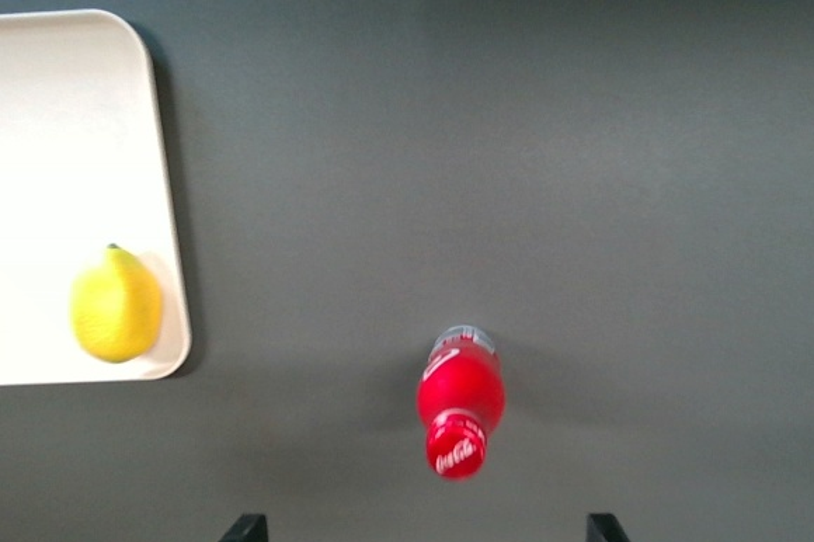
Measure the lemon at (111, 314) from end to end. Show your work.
Physical size ≈ 7.0 cm
Opposite edges: (80, 346), (152, 274)
Apparent size = √((152 − 80)² + (346 − 274)²) = 102 px
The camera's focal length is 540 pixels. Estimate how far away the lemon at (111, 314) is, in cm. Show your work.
Depth = focal length × physical size / apparent size = 540 × 7.0 / 102 = 37.1 cm
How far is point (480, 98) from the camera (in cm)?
38.3
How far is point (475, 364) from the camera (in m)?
0.31
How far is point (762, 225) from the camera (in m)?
0.40
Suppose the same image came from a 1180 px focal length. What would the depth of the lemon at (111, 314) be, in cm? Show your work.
Depth = focal length × physical size / apparent size = 1180 × 7.0 / 102 = 81.0 cm
